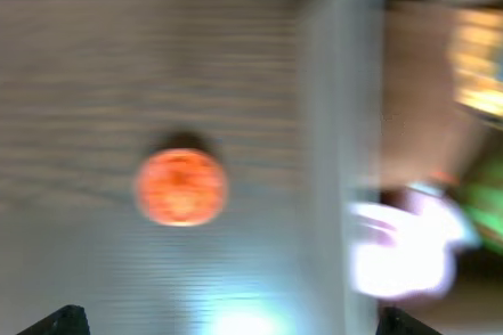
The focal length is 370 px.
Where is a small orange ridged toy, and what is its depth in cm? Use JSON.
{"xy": [180, 181], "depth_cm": 24.1}
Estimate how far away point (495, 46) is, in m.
0.204
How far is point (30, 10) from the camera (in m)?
0.244
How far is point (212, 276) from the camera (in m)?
0.280
